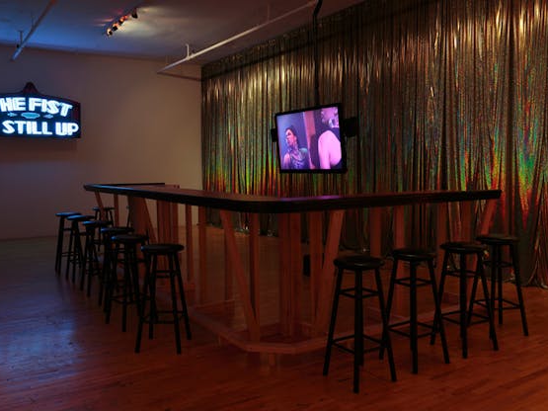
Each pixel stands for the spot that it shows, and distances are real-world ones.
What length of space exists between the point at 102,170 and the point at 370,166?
5.30m

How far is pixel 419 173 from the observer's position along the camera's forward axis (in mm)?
5795

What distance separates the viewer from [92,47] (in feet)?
28.1

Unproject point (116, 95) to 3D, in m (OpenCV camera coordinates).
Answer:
(-2.94, -2.05, 9.40)

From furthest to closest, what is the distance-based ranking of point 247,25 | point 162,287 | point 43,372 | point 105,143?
point 105,143 → point 247,25 → point 162,287 → point 43,372

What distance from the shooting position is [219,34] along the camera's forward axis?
7787mm

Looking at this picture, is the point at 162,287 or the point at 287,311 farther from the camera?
the point at 162,287

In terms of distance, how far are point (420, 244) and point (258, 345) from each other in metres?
3.31

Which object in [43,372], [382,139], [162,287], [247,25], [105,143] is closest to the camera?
[43,372]

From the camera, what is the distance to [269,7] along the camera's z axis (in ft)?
21.0

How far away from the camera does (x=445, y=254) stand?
3576 mm

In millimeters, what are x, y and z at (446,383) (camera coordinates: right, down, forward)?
(933, 962, 2750)

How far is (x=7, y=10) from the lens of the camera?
637 cm

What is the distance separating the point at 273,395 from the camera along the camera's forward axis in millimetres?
2629

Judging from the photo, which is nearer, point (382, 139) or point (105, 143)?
point (382, 139)

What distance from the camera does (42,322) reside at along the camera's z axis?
12.7ft

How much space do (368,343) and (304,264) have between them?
226cm

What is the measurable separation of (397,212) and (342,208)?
2.65ft

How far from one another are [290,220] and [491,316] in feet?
4.71

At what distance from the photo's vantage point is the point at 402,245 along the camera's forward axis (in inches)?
144

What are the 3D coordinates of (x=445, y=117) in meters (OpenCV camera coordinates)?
(1.85, -0.95, 5.49)

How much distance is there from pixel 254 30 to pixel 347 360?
181 inches

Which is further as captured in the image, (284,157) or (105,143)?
(105,143)
